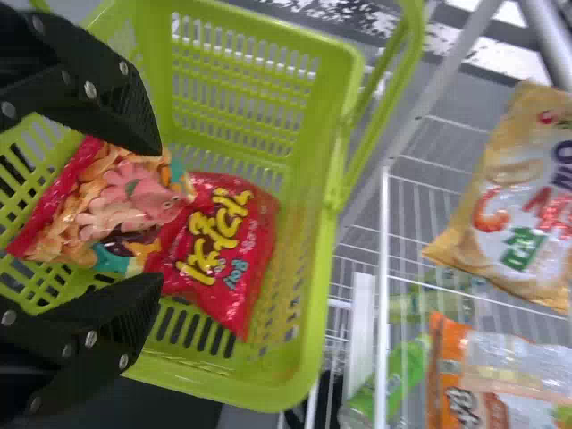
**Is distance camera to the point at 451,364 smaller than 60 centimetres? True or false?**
true

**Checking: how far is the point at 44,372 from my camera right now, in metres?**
0.101 metres

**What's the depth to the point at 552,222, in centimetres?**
39.2 centimetres

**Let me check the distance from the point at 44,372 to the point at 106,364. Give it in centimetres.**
2.4 centimetres

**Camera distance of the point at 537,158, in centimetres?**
39.3 centimetres

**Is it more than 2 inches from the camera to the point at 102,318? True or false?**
true

